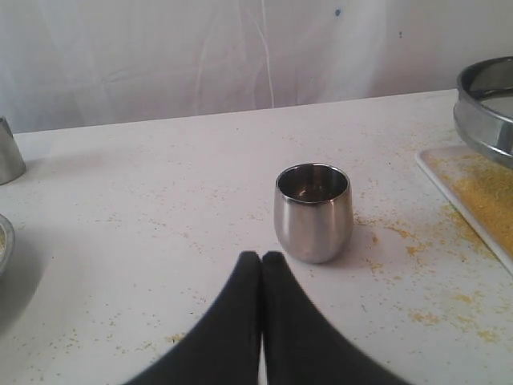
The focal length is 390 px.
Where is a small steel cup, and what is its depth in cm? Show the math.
Position in the image: (313, 194)
Opposite edges: (313, 164), (313, 262)
Apparent size = 262 - 164 = 98 px
Physical size ≈ 9.3 cm
Depth = focal length × physical size / apparent size = 390 × 9.3 / 98 = 37.0 cm
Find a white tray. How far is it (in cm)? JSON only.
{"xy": [453, 156], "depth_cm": 52.8}
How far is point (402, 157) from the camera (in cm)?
53.2
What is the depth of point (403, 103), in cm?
70.1
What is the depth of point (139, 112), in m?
0.806
